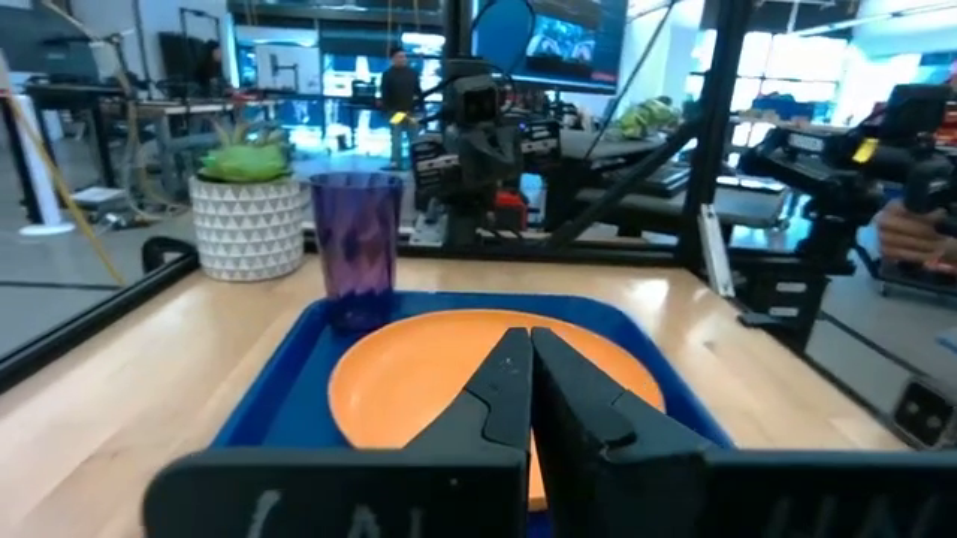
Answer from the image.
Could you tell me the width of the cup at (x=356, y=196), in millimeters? 73 mm.
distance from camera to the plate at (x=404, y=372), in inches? 17.1 in.
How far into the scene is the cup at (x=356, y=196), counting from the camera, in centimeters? 45.3 cm.
